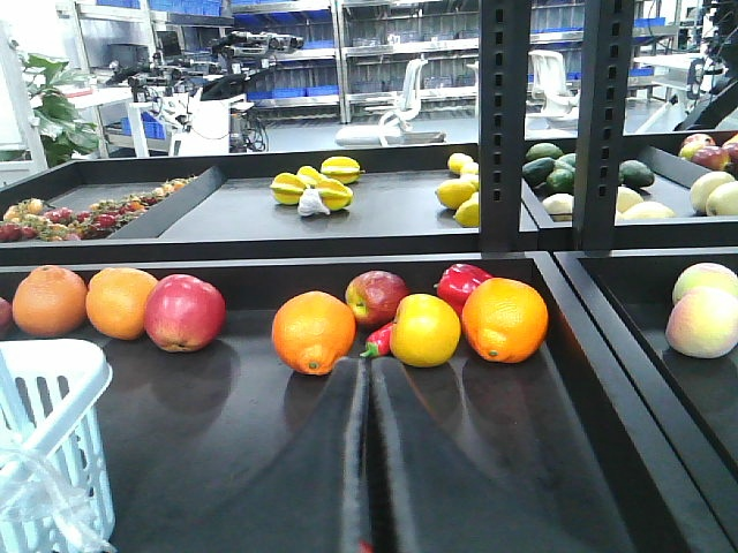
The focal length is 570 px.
(1) Planning a pinch grasp: is the orange fruit @ (314, 327) narrower than the 60 millimetres finger gap?
Solution: Nope.
(2) What would you say the width of the brighter red apple @ (186, 308) is? No need to be exact.
Solution: 93 millimetres, roughly.
(3) Camera distance of the orange fruit @ (314, 327)? No need to be exact.
Solution: It's roughly 607 millimetres from the lens.
